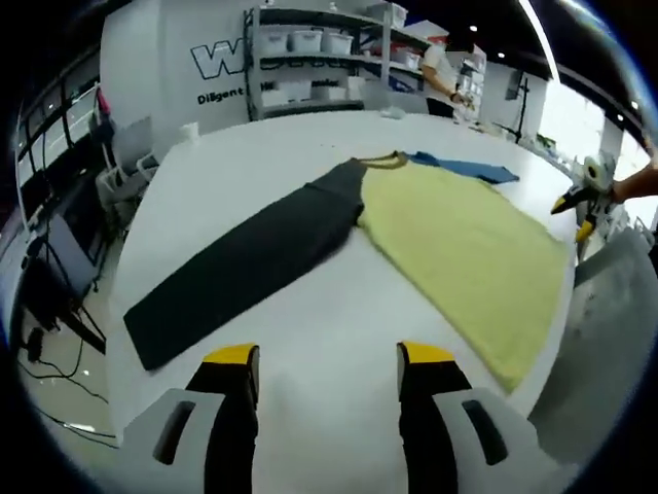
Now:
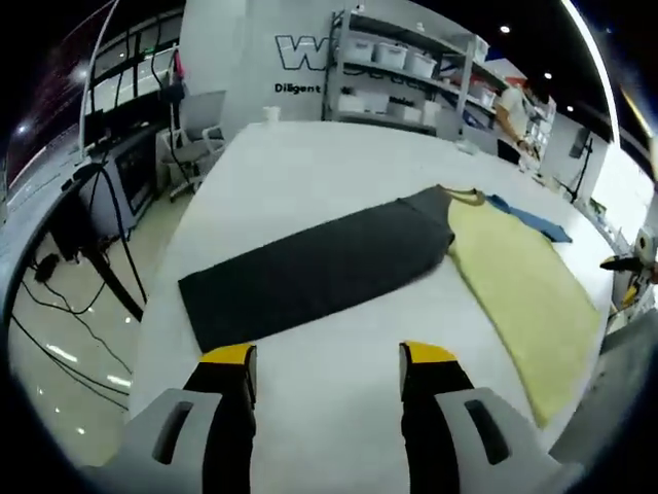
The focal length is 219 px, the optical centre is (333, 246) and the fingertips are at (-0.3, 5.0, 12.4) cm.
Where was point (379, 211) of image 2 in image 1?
[285, 202]
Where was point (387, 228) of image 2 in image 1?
[289, 217]
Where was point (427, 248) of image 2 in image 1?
[328, 227]
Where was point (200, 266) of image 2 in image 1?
[139, 298]
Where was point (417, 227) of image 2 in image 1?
[322, 208]
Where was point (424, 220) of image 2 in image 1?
[328, 199]
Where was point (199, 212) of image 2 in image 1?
[134, 249]
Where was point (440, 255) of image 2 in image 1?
[346, 230]
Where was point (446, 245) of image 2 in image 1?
[353, 218]
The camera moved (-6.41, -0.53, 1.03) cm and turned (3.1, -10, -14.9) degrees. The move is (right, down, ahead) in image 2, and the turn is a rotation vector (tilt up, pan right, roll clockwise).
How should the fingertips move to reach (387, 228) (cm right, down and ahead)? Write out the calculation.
Match in image 1: (289, 217)
Lens distortion: small
Without the rotation = (289, 217) rotated by (-3.1, 10, 14.9) degrees = (335, 224)
Shift in x = 335 - 387 = -52 px
Pixels from centre = 335 - 333 = 2 px
Depth = (focal length * move right - pixels from centre * move ahead) / shift = (219 * (-6.41) - 2 * 1.03) / (-52) = (-1403.79 - 2.06) / (-52) = -1405.85 / (-52) = 27.0 cm
Right of the camera = (x - centre x) * depth / focal length = (387 - 333) * 27.0 / 219 = 6.7 cm
Down from the camera = (y - centre y) * depth / focal length = (228 - 246) * 27.0 / 219 = -2.2 cm
From the fingertips = (right, down, depth) - fingertips = (6.7, -2.2, 27.0) - (-0.3, 5.0, 12.4) = (7.0, -7.2, 14.6) cm
Would closing now pinch that exact spot? no
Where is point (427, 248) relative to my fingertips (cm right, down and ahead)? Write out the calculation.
Match in image 1: (328, 227)
Lens distortion: too large to triangulate
Depth ~ 24.0 cm
Right of the camera ~ 11.0 cm
Down from the camera ~ 0.2 cm
From the fingertips = (right, down, depth) - fingertips = (11.0, 0.2, 24.0) - (-0.3, 5.0, 12.4) = (11.3, -4.8, 11.6) cm
Would closing now pinch that exact spot? no
